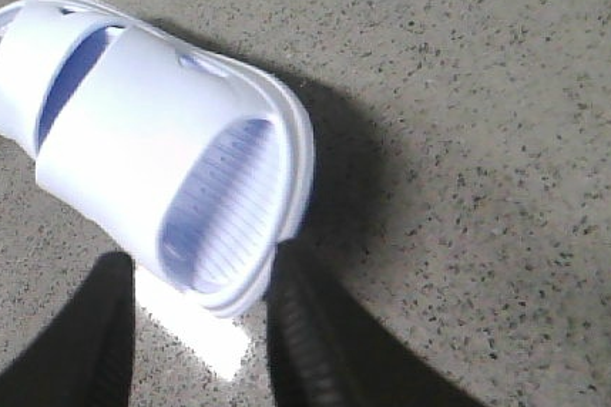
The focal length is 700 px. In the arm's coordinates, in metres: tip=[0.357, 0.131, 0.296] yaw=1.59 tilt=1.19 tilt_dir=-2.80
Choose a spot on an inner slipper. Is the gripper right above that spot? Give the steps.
Inner slipper: at (228, 194)
Going straight down, the gripper lands: below the image
Offset right in the image ~ -0.076 m
Offset up in the image ~ 0.111 m
Image right, in the arm's axes = (cos(yaw), sin(yaw)) = (cos(1.59), sin(1.59)) = (-0.019, 1.000)
Image up, in the arm's axes = (-sin(yaw), cos(yaw)) = (-1.000, -0.019)
Move = offset right * image right + offset up * image up = -0.076 * (-0.019, 1.000) + 0.111 * (-1.000, -0.019) = (-0.110, -0.078) m
New position = tip + move = (0.357, 0.131) + (-0.110, -0.078) = (0.247, 0.053) m
Length of the move = sqrt((-0.110)**2 + (-0.078)**2) = 0.135 m
Lined up (within 0.02 m)? 0.135 >= 0.02, so no
